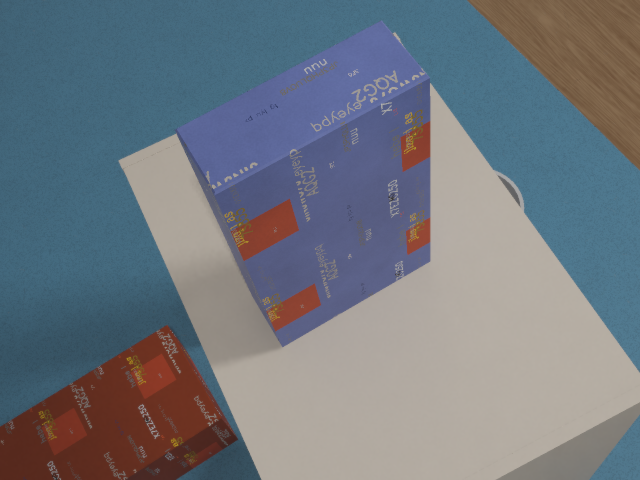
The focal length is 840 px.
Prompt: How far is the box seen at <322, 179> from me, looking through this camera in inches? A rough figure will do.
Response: 13 in.

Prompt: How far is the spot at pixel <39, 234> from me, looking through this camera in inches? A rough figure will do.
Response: 33 in.

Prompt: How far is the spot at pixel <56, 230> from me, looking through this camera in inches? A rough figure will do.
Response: 33 in.

